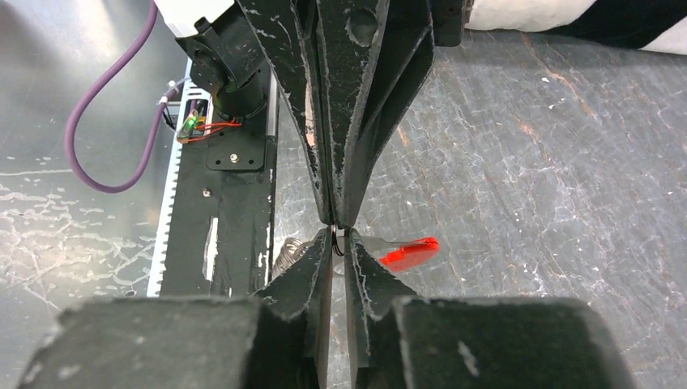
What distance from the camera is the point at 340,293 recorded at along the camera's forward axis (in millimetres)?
379

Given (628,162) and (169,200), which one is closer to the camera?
(169,200)

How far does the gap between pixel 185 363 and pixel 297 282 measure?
59 mm

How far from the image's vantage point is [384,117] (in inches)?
5.66

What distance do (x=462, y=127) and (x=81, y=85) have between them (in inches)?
20.22

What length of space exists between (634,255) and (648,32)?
32.0cm

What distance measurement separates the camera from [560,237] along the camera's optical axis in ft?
1.35

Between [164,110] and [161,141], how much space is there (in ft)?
0.14

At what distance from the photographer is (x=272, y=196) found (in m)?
0.42

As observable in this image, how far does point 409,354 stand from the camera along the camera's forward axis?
0.04 meters

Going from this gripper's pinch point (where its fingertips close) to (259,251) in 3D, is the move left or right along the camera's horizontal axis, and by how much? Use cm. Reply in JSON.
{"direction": "left", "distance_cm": 9.0}

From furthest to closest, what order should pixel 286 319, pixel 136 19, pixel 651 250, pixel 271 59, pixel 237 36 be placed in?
pixel 136 19
pixel 651 250
pixel 237 36
pixel 271 59
pixel 286 319

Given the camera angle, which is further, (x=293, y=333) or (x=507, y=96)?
(x=507, y=96)

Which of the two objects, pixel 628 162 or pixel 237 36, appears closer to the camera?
pixel 237 36

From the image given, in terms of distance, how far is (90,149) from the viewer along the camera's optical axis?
43.2 cm

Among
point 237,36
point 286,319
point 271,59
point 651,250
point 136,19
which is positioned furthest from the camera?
point 136,19

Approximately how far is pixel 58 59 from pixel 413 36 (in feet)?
1.86

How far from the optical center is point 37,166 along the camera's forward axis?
1.375ft

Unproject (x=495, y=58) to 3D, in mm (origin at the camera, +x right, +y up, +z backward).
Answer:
(226, 202, -513)

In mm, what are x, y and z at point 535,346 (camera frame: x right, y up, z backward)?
(17, -13, -30)

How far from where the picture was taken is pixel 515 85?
1.625 ft

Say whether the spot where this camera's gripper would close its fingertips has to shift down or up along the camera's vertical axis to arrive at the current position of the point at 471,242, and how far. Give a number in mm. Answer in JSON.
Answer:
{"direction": "down", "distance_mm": 38}

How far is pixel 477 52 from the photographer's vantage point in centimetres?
51.6

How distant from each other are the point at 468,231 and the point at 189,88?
0.41 m

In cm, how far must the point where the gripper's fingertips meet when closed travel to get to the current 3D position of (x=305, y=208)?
26.9

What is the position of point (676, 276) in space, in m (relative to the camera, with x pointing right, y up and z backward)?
(0.385, -0.093, -0.399)

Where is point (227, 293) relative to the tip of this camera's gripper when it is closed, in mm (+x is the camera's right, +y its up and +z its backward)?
(-121, -88, -224)
